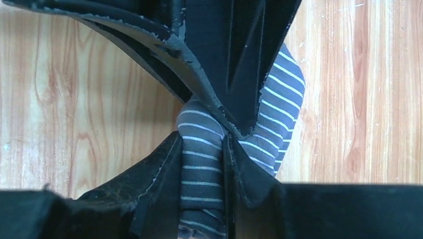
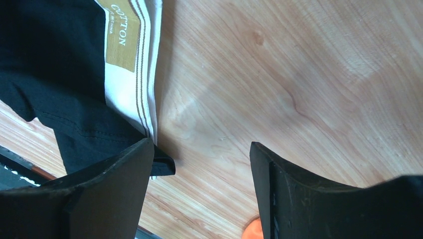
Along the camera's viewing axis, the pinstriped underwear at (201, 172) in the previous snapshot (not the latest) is 0.128 metres out.
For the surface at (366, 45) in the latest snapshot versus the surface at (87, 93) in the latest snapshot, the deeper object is the surface at (87, 93) in the latest snapshot.
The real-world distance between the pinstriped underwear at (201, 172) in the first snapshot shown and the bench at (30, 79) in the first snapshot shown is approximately 0.097 metres.
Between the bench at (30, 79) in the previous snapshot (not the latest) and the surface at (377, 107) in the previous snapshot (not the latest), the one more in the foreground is the bench at (30, 79) in the previous snapshot (not the latest).
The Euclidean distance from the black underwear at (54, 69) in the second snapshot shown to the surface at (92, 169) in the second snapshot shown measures 0.098 metres.
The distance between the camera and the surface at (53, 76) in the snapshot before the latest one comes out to 0.148 metres.
